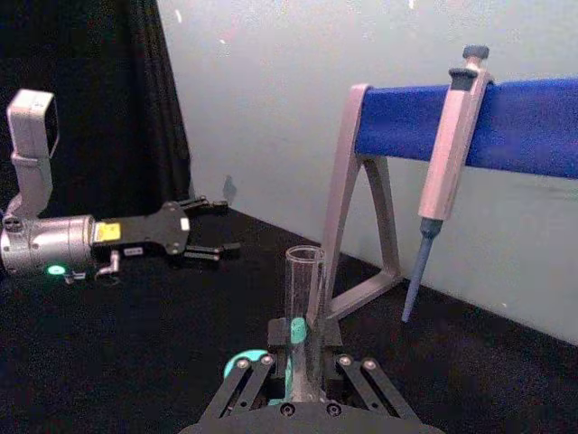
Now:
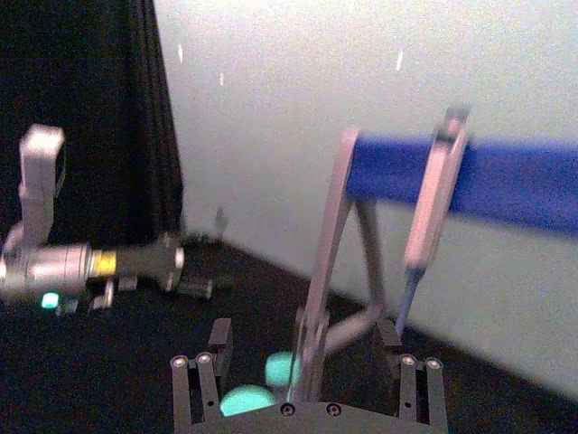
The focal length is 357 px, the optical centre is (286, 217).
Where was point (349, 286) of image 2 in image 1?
[361, 247]
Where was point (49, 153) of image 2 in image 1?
[37, 112]
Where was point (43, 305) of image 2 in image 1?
[50, 271]
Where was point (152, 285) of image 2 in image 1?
[158, 251]
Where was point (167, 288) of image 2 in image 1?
[174, 252]
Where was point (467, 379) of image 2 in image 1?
[485, 338]
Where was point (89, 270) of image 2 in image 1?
[94, 238]
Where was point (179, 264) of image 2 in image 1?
[184, 230]
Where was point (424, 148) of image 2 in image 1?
[438, 94]
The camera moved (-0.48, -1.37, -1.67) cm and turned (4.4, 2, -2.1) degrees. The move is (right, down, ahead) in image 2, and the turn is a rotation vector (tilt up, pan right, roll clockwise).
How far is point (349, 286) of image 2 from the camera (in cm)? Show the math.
In image 1: (361, 247)
Lens distortion: small
Without the rotation = (361, 247) rotated by (-4.4, -2, 2.1) degrees = (347, 277)
Disparity in y = 277 - 286 = -9 px, too small to triangulate
Estimated depth ≈ 60.7 cm
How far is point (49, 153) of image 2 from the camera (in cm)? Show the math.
In image 1: (37, 112)
Lens distortion: small
Without the rotation = (37, 112) rotated by (-4.4, -2, 2.1) degrees = (27, 130)
Disparity in y = 130 - 153 = -23 px
Pixels from centre = 130 - 217 = -87 px
Depth = (focal length × move down - pixels from centre × move ahead) / disparity = (357 × (-1.37) - (-87) × (-1.67)) / (-23) = (-489.09 - 145.29) / (-23) = -634.38 / (-23) = 27.6 cm
